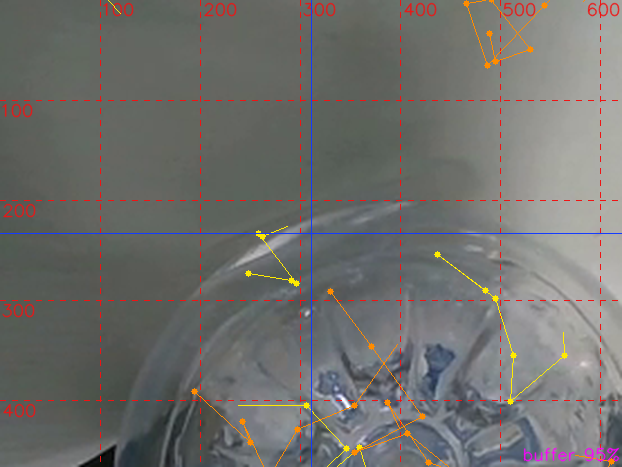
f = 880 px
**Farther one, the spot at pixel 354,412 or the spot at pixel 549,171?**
The spot at pixel 549,171.

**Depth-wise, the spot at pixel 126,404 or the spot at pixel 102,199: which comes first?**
The spot at pixel 102,199.

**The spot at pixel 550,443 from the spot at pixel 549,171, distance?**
1.7 inches.

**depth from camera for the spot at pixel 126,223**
3.8 inches.

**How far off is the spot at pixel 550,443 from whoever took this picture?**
3.9 inches.

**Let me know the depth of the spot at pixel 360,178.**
4.2 inches.

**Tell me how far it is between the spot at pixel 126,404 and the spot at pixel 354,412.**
2.0 inches.

